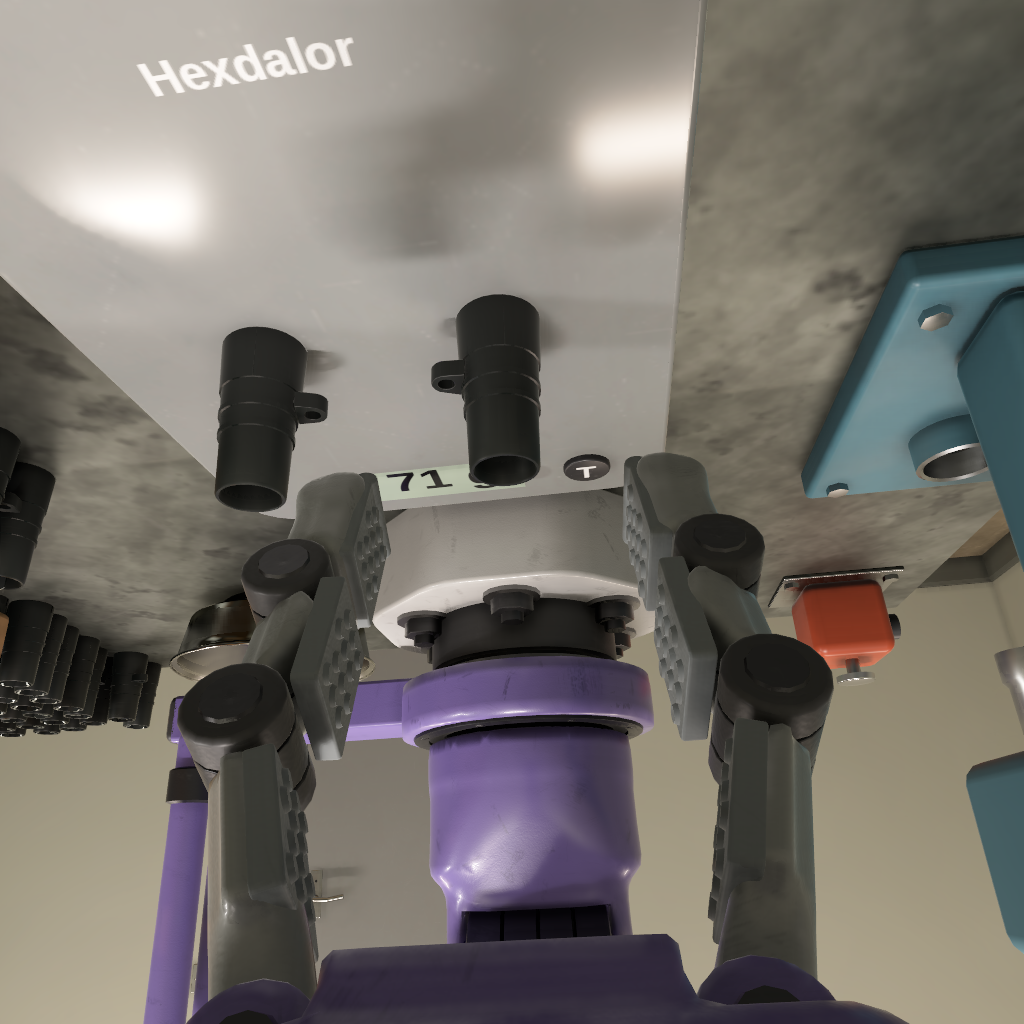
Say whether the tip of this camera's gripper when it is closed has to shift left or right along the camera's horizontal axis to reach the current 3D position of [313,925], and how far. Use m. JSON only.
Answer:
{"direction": "left", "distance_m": 0.021}

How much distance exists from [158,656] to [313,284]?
1.545 ft

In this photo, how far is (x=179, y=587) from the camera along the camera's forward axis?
17.82 inches

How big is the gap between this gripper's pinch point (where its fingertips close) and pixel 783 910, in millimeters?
70

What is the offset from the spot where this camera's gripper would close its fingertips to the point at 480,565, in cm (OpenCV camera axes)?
(-1.2, 1.7, 20.4)

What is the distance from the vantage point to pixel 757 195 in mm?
205

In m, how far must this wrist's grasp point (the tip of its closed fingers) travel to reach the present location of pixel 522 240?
0.094

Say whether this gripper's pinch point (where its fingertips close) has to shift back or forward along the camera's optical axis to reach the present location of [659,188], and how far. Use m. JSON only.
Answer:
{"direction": "forward", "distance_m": 0.048}

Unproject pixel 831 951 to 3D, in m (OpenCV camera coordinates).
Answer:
(0.993, 1.366, 2.429)

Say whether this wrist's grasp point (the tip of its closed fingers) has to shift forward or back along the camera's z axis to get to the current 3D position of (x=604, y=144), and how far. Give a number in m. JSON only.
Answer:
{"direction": "forward", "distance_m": 0.036}

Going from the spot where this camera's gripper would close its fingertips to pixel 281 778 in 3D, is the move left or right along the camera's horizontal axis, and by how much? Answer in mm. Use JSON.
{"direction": "left", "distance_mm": 25}

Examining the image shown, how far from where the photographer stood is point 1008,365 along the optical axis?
0.720ft

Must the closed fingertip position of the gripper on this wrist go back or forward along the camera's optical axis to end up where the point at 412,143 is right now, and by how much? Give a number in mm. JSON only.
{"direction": "forward", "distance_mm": 33}

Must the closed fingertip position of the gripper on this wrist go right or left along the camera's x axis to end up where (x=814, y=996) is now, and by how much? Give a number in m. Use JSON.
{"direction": "right", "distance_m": 0.026}

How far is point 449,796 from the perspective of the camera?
1.093 ft

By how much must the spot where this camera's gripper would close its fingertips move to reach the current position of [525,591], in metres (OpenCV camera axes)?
(0.007, 0.029, 0.209)

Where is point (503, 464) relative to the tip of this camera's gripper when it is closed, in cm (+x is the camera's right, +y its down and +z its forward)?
(-0.1, -1.8, 7.8)

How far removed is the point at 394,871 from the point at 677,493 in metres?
2.885

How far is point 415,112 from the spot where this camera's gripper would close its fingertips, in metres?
0.092

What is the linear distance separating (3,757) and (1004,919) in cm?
361.7
